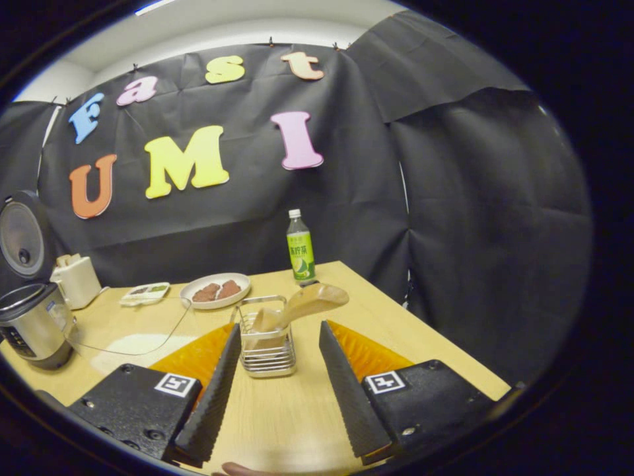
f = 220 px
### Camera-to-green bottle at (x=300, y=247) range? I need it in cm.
53.2 cm

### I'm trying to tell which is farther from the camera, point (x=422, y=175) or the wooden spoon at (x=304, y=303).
point (x=422, y=175)

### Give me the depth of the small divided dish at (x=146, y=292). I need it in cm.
47.9 cm

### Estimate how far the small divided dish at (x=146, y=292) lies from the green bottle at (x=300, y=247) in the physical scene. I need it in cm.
50.3 cm

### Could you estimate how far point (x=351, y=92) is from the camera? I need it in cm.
77.7 cm

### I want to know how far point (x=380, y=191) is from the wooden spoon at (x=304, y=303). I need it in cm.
78.4 cm

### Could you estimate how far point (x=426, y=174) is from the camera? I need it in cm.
74.7 cm

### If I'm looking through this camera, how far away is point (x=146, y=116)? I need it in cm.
54.8 cm

